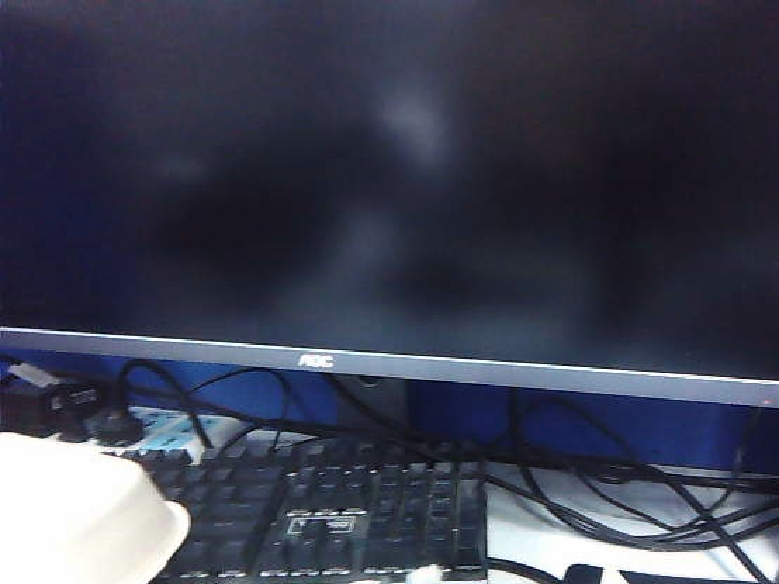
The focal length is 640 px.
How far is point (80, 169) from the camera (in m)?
0.435
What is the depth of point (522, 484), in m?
0.523
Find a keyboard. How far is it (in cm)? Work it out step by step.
Location: (295, 521)
Edges: (192, 523), (484, 520)
Span in pixels = √((484 - 192)² + (523 - 520)²) = 292 px
Actual span ≈ 19.2 cm
Distance from the camera = focal length · actual span / span in pixels = 640 · 19.2 / 292 = 42.1 cm
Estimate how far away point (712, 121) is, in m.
0.340
